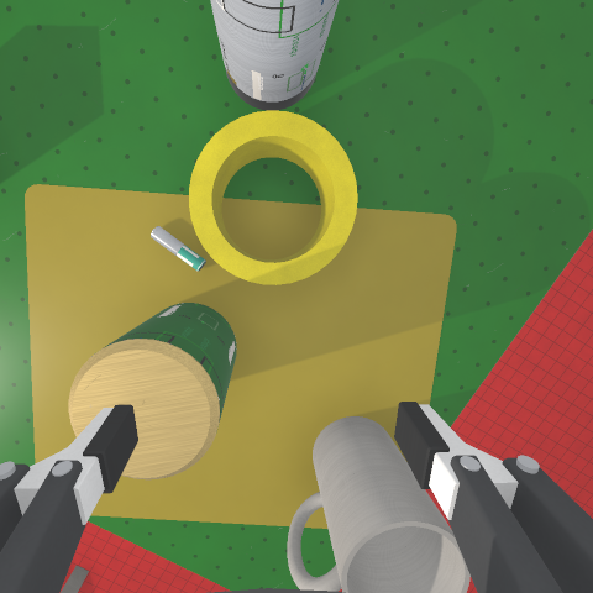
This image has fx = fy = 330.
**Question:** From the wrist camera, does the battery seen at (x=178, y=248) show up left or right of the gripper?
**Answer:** Left.

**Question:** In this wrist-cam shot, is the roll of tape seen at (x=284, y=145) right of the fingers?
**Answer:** Yes.

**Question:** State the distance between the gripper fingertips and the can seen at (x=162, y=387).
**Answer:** 6.4 cm.

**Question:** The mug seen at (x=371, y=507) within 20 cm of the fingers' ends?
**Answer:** Yes.

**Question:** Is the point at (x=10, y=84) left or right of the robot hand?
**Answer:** Left.

